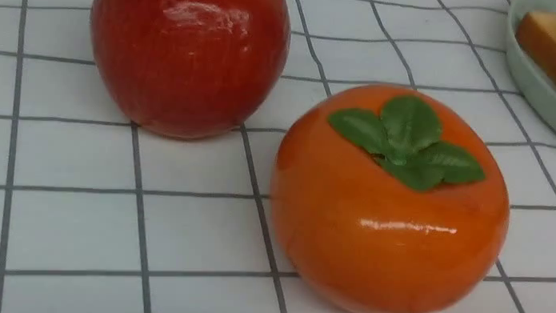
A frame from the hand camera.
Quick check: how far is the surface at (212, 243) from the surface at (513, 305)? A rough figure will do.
~5 inches
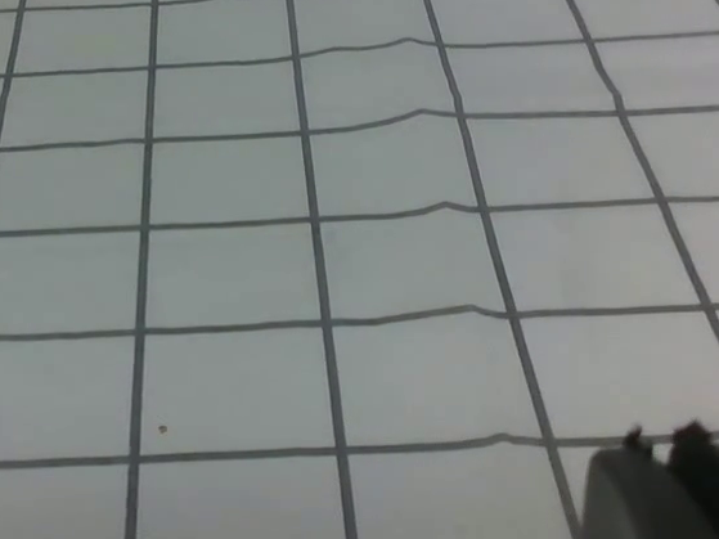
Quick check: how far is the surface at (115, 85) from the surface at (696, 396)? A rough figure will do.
~8 inches
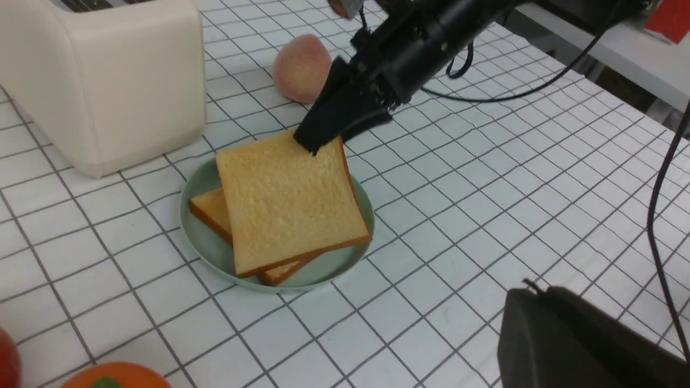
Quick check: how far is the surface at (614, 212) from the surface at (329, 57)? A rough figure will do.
~16 inches
